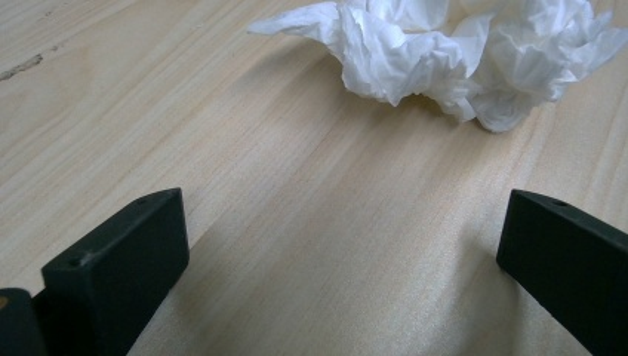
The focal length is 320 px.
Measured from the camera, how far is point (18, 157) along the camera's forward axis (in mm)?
113

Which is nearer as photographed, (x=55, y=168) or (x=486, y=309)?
(x=486, y=309)

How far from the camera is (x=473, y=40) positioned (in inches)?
3.69

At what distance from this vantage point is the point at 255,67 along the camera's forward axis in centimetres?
13.2

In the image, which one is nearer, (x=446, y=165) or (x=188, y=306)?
(x=188, y=306)

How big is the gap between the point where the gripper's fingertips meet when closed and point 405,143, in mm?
30

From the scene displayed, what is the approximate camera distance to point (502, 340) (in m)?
0.087

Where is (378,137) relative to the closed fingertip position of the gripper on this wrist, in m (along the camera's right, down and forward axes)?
(0.014, -0.022, 0.003)

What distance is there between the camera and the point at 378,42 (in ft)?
0.316

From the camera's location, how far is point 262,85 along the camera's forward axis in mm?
128

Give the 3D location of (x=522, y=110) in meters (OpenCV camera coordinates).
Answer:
(0.071, -0.023, 0.109)

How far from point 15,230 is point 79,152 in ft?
0.101

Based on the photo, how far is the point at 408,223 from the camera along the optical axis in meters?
0.102

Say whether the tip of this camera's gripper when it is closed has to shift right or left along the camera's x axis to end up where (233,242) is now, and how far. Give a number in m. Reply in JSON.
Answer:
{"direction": "left", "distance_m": 0.035}

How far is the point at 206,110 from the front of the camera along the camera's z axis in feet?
0.401

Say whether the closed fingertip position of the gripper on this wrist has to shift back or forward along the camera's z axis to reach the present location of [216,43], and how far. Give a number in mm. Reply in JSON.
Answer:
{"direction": "forward", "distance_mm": 25}

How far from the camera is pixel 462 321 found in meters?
0.089

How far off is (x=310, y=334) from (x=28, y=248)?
0.090 metres

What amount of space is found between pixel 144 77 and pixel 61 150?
0.041 meters

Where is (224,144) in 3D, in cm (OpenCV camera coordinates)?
(-3.2, -1.2, 11.5)

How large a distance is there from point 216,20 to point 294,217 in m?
0.102

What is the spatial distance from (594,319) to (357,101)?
0.092 meters

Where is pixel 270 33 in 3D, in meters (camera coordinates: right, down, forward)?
(-0.015, -0.048, 0.107)

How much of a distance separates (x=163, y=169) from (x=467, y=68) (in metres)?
0.102

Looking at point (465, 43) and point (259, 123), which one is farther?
point (259, 123)
